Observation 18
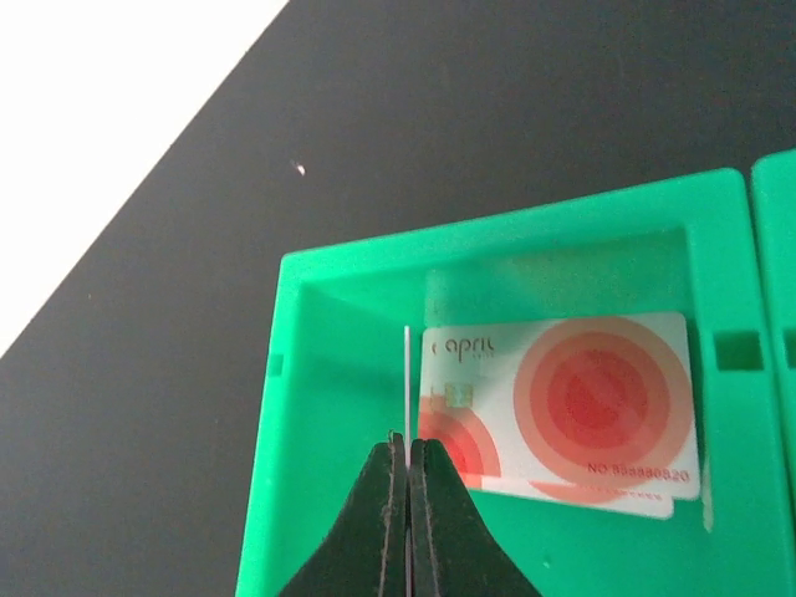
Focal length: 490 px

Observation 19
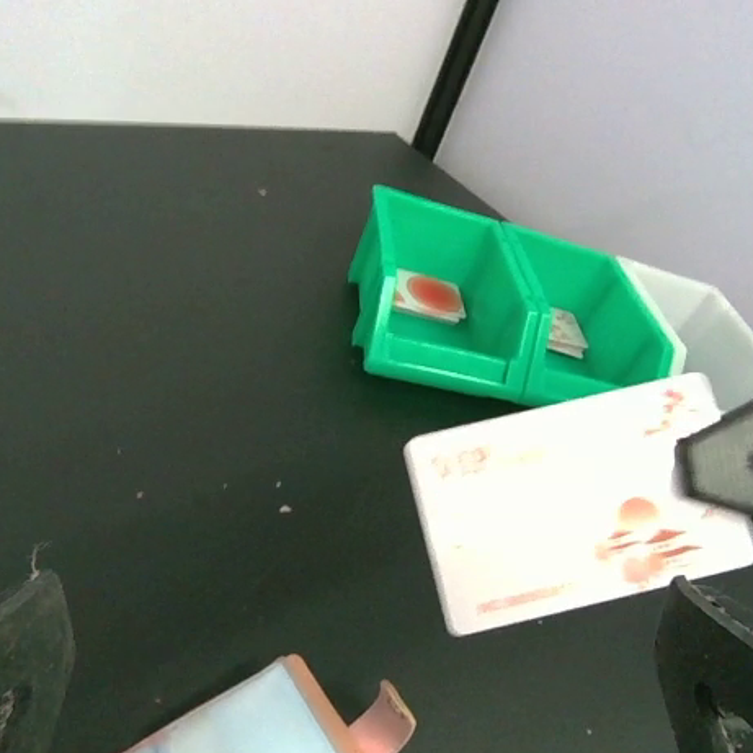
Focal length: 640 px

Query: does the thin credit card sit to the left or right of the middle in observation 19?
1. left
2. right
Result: 2.
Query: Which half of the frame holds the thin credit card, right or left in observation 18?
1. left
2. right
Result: 2.
